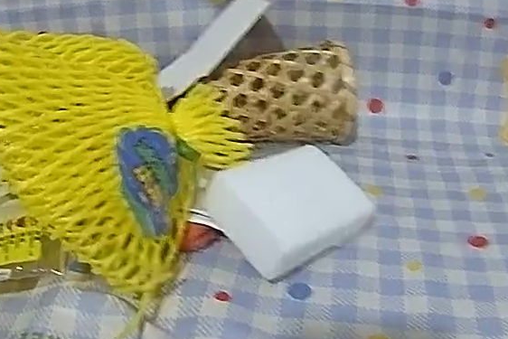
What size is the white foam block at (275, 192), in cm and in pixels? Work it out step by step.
Physical span ≈ 7.5 cm
Opposite edges: (247, 162), (327, 249)
Span in the image = √((327 − 247)² + (249 − 162)²) = 118 px
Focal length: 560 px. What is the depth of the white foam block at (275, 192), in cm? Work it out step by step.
Depth = focal length × physical span / span in the image = 560 × 7.5 / 118 = 35.6 cm
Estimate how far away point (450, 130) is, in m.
0.536
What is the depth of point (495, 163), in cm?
48.8
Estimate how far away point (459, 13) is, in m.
0.489
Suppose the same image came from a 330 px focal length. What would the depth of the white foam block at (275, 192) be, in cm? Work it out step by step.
Depth = focal length × physical span / span in the image = 330 × 7.5 / 118 = 21.0 cm
